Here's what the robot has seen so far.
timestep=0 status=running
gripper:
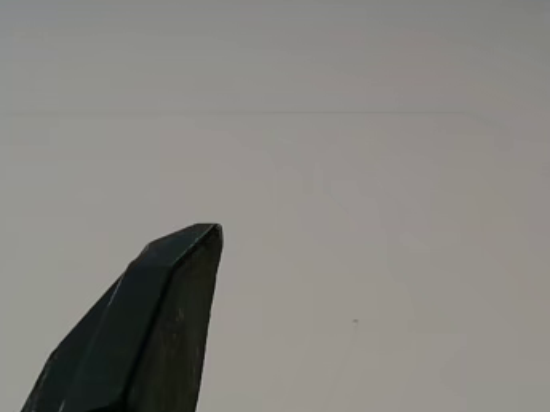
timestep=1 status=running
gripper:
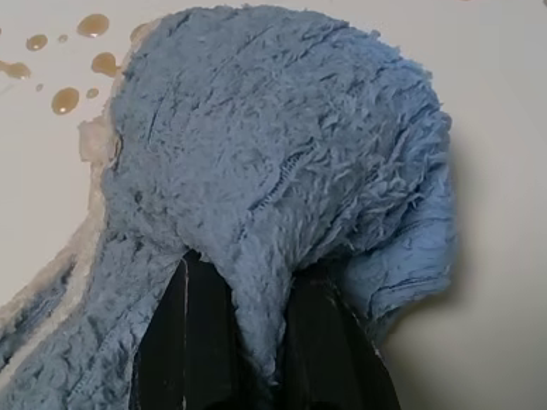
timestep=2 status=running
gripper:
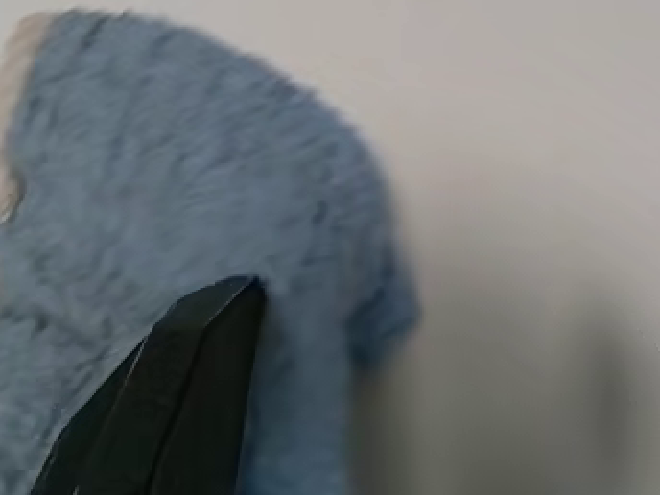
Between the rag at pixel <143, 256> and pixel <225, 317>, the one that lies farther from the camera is the rag at pixel <143, 256>.
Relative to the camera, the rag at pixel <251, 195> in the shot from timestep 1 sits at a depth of 103 mm.
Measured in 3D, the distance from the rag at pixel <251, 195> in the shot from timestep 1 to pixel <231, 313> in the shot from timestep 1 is 23 mm.
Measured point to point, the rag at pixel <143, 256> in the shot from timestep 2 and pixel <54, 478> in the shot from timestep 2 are 64 mm apart.
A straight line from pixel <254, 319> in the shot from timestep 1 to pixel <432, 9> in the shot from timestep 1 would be 131 mm long.
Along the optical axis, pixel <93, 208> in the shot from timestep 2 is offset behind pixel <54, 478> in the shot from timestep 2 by 66 mm.
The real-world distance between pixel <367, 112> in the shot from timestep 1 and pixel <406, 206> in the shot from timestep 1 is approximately 22 mm.
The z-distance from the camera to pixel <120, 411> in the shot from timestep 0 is 75 mm.
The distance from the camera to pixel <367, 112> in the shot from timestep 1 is 112 mm.
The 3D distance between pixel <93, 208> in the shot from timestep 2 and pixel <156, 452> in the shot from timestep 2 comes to 77 mm.
